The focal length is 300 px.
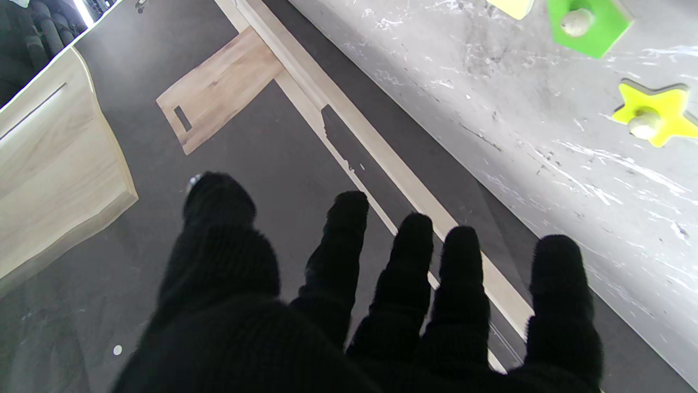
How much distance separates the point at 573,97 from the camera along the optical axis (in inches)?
7.52

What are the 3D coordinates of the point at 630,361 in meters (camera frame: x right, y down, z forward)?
(0.349, 0.212, 0.366)

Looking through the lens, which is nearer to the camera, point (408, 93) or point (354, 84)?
point (408, 93)

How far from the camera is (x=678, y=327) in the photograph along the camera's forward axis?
27.5 cm

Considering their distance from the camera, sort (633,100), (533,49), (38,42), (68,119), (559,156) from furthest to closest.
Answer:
(38,42), (68,119), (559,156), (533,49), (633,100)

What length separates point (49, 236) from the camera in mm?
600

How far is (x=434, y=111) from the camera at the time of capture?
400 mm

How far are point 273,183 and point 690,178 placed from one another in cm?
55.6

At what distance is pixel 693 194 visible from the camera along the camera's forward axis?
166 millimetres

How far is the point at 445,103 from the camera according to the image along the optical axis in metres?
0.36

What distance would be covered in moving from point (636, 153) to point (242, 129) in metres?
0.64

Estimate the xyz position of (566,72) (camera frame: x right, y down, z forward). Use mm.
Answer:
(132, -74, 182)

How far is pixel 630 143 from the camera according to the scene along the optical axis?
179 mm

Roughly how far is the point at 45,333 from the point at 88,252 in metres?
0.15

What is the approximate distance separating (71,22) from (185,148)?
2.41 metres

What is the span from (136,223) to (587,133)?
2.323 feet

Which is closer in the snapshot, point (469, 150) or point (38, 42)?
point (469, 150)

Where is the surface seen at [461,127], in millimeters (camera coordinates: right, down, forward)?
(135, -80, 368)

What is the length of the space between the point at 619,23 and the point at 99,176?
825 mm

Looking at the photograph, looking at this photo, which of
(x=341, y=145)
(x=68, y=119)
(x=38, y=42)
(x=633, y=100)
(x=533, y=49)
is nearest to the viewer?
(x=633, y=100)

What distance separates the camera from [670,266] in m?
0.23

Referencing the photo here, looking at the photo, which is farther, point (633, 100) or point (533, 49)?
point (533, 49)

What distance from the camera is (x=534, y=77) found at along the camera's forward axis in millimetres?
207
